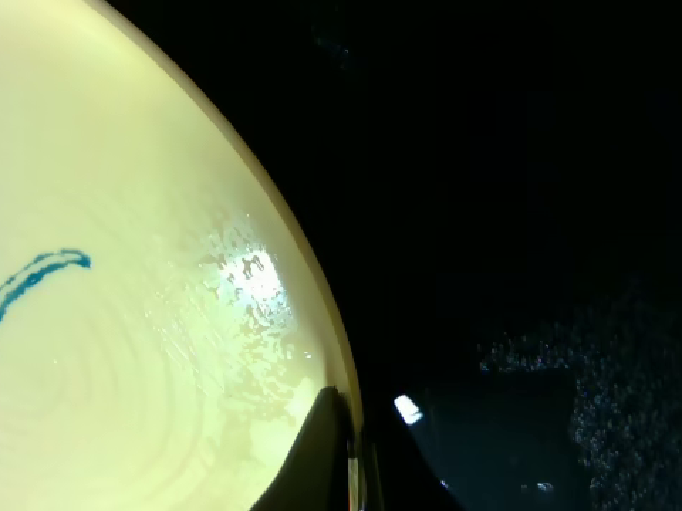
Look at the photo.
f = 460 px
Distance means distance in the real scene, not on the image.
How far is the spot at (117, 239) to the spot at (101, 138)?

Approximately 2.0cm.

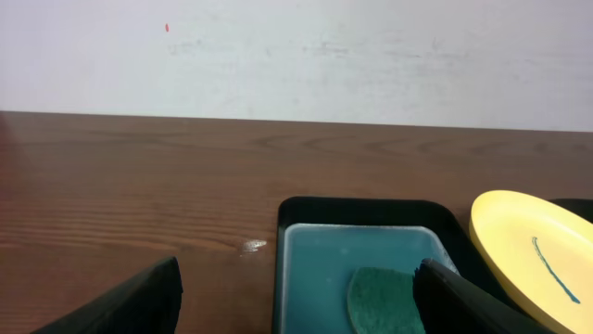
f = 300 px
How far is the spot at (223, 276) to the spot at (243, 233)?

Approximately 5.9cm.

